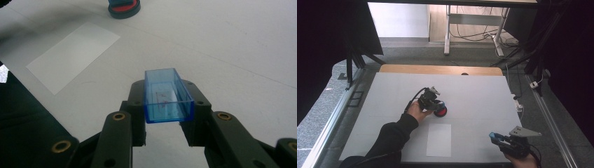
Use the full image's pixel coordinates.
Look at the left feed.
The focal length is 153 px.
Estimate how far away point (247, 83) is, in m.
0.191
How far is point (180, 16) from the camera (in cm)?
28.5
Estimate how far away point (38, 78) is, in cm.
25.4
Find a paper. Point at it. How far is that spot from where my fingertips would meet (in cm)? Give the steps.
Where the fingertips would meet: at (160, 92), depth ≈ 11.2 cm
Paper: at (73, 56), depth ≈ 27.0 cm
Ahead = object depth − fingertip depth = 27.0 − 11.2 = 15.8 cm
Right of the fingertips ≈ -14.1 cm
Down from the fingertips ≈ -5.5 cm
Straight-line distance = √(ahead² + right² + down²) = √(15.8² + (-14.1)² + (-5.5)²) = 21.9 cm
